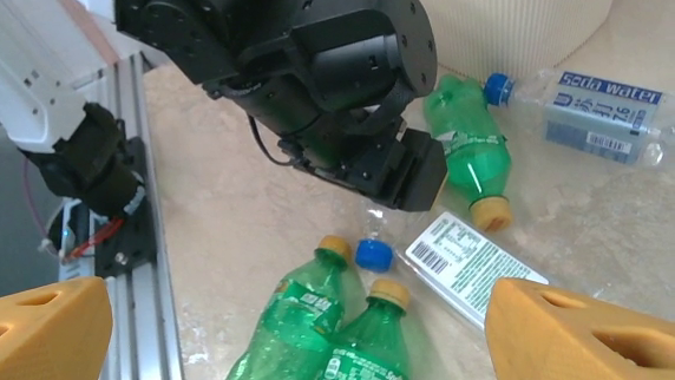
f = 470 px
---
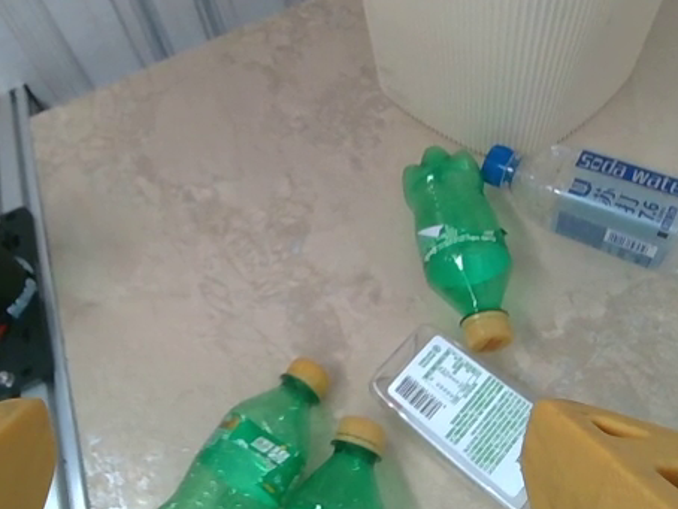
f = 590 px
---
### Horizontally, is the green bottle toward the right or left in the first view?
Right.

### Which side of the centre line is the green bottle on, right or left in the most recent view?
Right.

